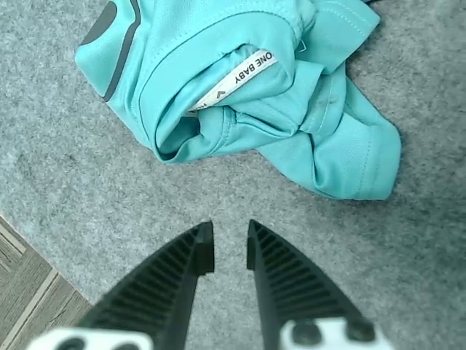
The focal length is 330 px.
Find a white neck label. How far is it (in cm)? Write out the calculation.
Location: (261, 60)
Opposite edges: (190, 110), (271, 53)
Apparent span = √((271 − 190)² + (110 − 53)²) = 99 px
Actual span ≈ 5.2 cm
Distance from the camera = focal length × actual span / apparent span = 330 × 5.2 / 99 = 17.3 cm
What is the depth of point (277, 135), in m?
0.190
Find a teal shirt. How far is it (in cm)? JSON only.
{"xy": [151, 56], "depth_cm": 18.3}
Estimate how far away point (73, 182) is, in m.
0.252
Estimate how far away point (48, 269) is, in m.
1.061
